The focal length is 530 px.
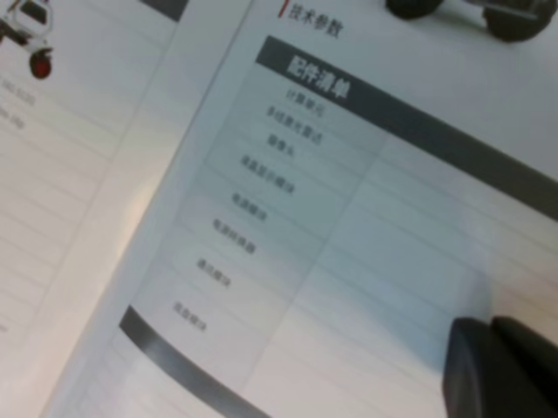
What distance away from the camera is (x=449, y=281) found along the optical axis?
0.425ft

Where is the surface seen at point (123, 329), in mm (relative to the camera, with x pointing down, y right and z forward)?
(31, -43, 156)

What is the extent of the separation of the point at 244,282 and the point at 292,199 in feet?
0.085

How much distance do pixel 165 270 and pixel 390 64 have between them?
8.1cm

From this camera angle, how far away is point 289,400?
0.140 m

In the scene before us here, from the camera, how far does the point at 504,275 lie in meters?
0.127

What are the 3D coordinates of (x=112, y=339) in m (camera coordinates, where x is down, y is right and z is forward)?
(0.034, -0.047, 0.158)

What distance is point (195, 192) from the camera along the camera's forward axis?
146mm

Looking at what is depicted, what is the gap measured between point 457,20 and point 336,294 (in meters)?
0.073

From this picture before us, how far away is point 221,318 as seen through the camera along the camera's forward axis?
145 mm

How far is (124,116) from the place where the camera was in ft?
0.499

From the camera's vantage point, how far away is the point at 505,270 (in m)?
0.127

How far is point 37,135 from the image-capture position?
0.159 meters

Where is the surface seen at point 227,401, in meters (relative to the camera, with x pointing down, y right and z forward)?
(0.048, -0.012, 0.144)

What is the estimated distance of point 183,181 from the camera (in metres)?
0.148

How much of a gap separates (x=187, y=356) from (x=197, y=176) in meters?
0.050
